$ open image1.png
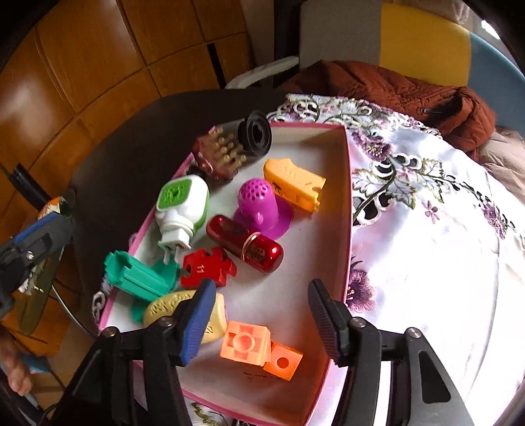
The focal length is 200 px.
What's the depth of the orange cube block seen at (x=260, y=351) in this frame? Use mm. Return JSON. {"result_mm": 101}
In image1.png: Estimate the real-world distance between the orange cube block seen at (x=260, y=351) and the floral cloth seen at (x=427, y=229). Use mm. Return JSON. {"result_mm": 191}
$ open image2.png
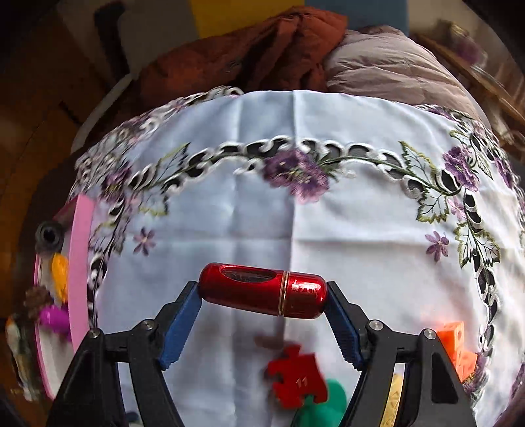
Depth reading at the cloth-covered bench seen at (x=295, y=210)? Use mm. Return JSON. {"result_mm": 158}
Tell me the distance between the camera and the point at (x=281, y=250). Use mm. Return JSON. {"result_mm": 149}
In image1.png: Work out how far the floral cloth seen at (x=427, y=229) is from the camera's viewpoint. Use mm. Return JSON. {"result_mm": 154}
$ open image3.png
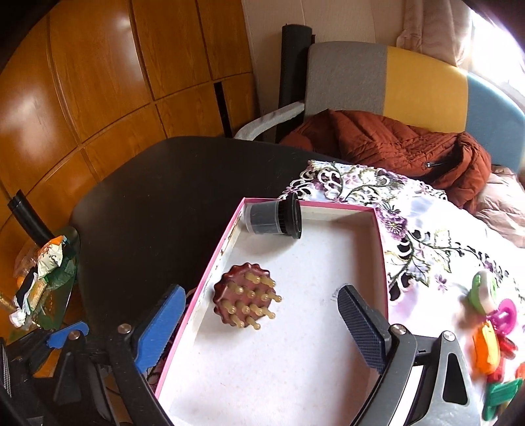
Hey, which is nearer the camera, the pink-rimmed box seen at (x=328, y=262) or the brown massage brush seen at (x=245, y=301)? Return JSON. {"result": "brown massage brush"}
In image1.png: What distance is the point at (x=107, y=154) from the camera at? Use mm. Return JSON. {"result_mm": 427}
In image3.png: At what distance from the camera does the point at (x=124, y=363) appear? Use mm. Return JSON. {"result_mm": 45}
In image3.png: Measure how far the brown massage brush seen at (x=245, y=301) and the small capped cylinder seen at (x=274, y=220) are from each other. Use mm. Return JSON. {"result_mm": 107}
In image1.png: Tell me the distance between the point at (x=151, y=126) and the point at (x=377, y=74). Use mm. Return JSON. {"result_mm": 734}
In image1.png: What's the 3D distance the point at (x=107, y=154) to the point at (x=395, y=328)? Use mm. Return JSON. {"result_mm": 693}
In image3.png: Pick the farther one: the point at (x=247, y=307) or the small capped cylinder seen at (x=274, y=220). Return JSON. {"result": "small capped cylinder seen at (x=274, y=220)"}
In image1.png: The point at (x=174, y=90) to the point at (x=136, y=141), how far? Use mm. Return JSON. {"result_mm": 633}
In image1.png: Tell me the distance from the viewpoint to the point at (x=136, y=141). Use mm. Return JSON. {"result_mm": 408}
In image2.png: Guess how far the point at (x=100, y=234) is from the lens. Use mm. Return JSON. {"result_mm": 190}
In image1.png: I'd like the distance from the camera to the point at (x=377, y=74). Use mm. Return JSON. {"result_mm": 443}
